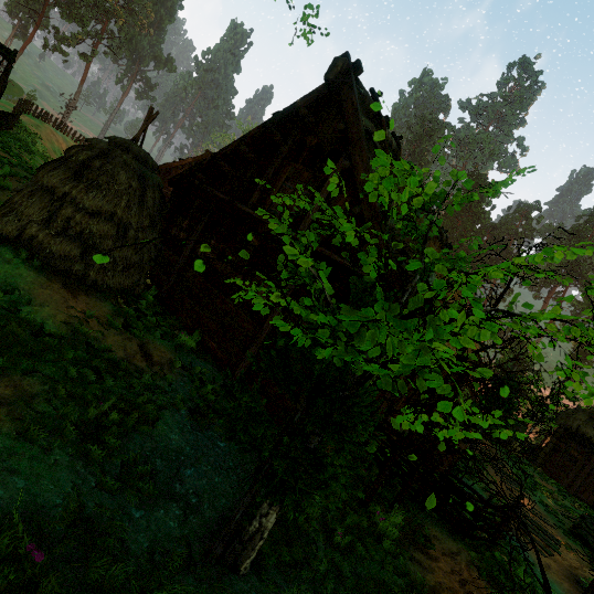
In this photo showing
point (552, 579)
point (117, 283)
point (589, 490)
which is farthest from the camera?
point (589, 490)

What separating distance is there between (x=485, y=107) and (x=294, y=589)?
308 ft

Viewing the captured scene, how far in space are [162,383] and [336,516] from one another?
3730 mm

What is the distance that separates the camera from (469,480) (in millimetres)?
11488

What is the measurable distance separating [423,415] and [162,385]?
4570 millimetres

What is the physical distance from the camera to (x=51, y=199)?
702 cm

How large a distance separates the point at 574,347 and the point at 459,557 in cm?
6674

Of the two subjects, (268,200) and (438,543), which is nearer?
(438,543)

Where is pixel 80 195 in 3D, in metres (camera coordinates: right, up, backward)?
(-4.36, 2.03, -7.00)

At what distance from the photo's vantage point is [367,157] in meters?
7.61

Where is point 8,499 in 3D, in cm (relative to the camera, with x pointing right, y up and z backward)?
(-267, -187, -322)

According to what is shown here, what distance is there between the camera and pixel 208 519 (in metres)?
4.52

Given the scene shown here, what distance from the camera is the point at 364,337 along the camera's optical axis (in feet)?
6.20

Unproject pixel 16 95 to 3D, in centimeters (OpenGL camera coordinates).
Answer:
(-4106, 2947, -5075)

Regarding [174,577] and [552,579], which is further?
[552,579]

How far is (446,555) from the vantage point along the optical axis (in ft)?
21.4

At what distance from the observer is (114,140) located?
7.75 metres

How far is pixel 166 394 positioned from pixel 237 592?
3.29 meters

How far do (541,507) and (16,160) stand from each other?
2518 cm

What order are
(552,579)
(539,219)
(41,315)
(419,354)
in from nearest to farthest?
(419,354) < (41,315) < (552,579) < (539,219)

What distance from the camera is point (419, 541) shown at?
6.29 meters

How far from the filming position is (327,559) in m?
4.93

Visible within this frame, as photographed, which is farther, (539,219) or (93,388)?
(539,219)
